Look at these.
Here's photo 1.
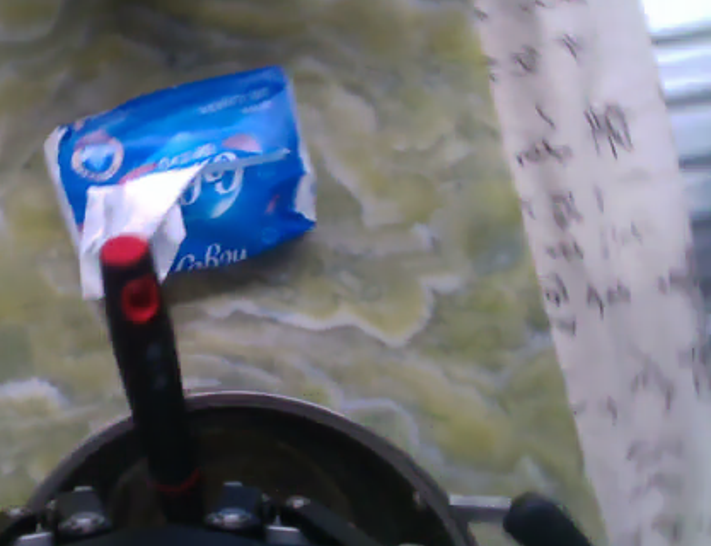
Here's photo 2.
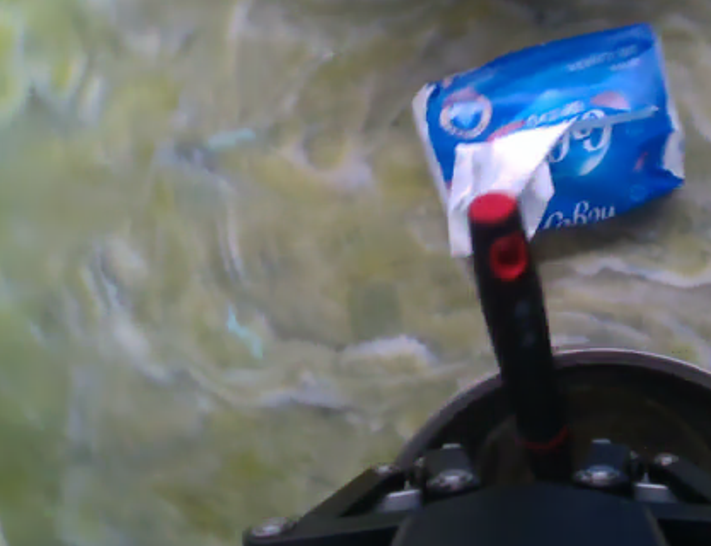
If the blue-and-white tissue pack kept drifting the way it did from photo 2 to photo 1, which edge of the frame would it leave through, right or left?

Left

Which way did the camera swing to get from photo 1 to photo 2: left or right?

Left

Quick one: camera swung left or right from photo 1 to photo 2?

Left

